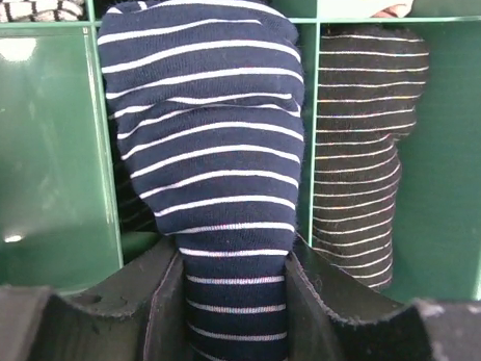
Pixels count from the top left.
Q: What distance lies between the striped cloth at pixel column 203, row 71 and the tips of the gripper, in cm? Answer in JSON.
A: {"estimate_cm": 6.8}
